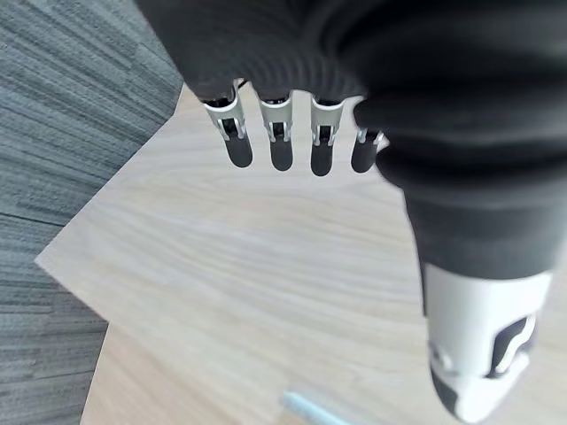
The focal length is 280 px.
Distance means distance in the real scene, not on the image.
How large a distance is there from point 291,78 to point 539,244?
2.71 inches

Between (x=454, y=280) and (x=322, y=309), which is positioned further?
(x=322, y=309)

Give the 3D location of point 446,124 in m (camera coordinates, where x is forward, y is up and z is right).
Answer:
(0.049, 0.018, 0.028)

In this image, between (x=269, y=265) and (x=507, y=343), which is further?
(x=269, y=265)

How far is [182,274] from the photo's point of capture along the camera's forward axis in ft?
1.277

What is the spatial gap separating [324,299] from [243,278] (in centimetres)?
10.9

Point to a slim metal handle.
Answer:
(310, 409)

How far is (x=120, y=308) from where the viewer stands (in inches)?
16.48

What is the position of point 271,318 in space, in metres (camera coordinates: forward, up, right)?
(0.301, -0.098, -0.020)

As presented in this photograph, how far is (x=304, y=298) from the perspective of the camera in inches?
11.51

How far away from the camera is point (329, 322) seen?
0.889 feet

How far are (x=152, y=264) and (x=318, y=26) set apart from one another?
1.455 ft

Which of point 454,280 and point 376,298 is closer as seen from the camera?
point 454,280

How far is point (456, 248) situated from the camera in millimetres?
62

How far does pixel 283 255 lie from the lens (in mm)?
325

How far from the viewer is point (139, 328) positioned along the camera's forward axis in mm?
381

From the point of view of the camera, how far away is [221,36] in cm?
6.5

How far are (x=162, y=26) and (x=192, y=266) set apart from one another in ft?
1.154
